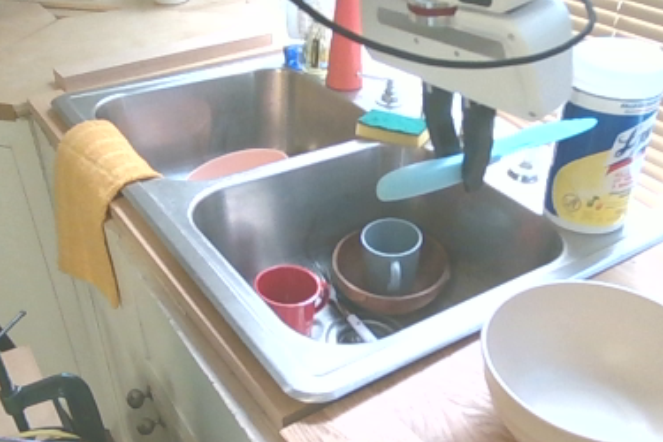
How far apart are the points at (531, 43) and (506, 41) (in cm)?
2.8
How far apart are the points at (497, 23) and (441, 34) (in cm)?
7.2
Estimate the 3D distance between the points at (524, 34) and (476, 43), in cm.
5.7
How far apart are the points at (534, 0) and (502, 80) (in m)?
0.06
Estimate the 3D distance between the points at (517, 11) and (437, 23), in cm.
8.8
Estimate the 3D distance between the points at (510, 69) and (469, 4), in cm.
5.0
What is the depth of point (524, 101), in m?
0.47
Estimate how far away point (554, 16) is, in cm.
43.5
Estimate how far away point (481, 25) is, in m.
0.47
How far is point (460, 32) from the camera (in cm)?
49.0
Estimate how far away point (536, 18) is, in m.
0.43
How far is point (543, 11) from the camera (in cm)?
43.3
